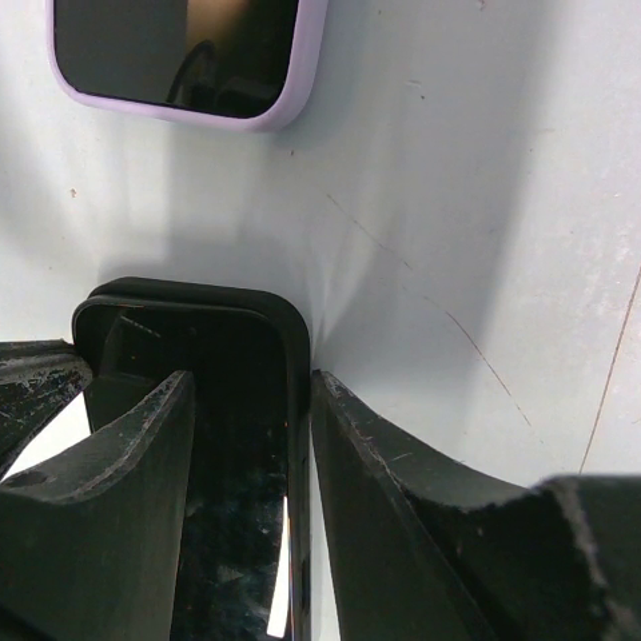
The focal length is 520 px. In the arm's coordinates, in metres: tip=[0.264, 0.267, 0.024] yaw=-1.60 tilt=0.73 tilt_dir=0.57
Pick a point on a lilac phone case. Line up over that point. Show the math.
Lilac phone case: at (290, 106)
Spot straight below the gripper: (246, 373)
Offset right in the picture ≈ 0.013 m
Offset up in the picture ≈ 0.070 m
Picture right, in the arm's axes = (cos(yaw), sin(yaw)) = (cos(-1.60), sin(-1.60)) = (-0.029, -1.000)
Picture up, in the arm's axes = (-sin(yaw), cos(yaw)) = (1.000, -0.029)
Move = offset right × picture right + offset up × picture up = 0.013 × (-0.029, -1.000) + 0.070 × (1.000, -0.029) = (0.070, -0.015) m
Target = tip + move = (0.264, 0.267) + (0.070, -0.015) = (0.334, 0.252) m
Length of the move = √(0.070² + (-0.015)²) = 0.072 m
Lined up to begin with (within 0.02 m)? 0.072 ≥ 0.02, so no
